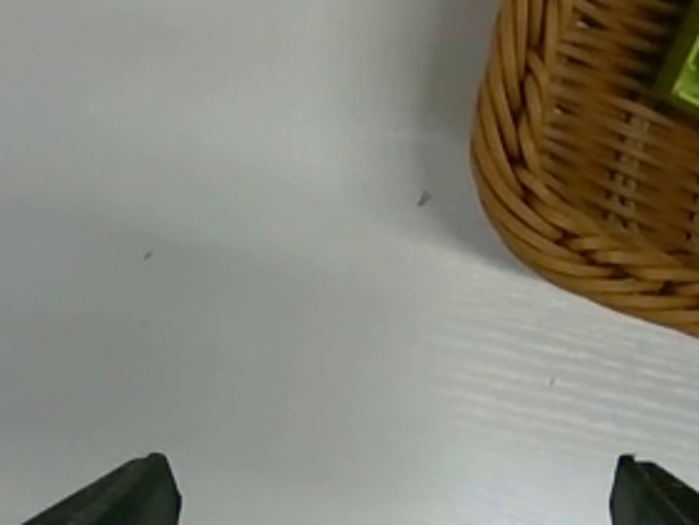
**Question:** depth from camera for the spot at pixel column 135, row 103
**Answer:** It's about 28.2 cm away.

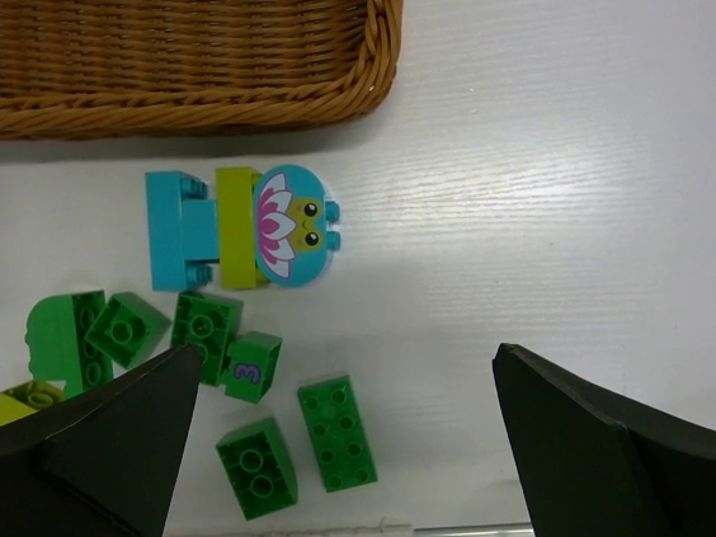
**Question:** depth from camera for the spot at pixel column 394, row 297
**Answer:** It's about 28.8 cm away.

